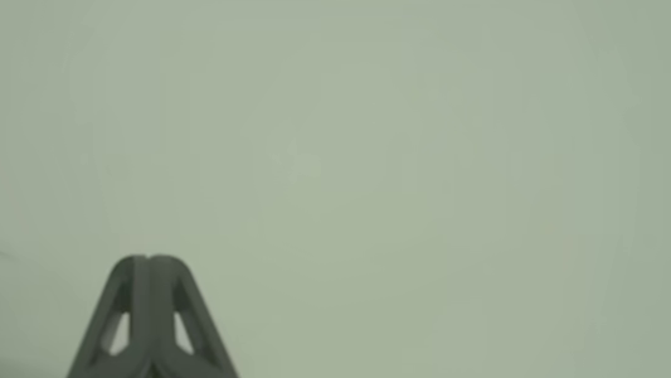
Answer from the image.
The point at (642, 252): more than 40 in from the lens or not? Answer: no
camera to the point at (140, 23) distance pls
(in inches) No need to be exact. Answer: 20 in
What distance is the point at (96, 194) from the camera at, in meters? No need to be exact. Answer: 0.59 m
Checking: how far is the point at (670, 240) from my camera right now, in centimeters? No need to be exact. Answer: 66 cm
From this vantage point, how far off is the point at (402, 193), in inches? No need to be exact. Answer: 24 in
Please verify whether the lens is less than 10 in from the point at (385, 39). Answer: no
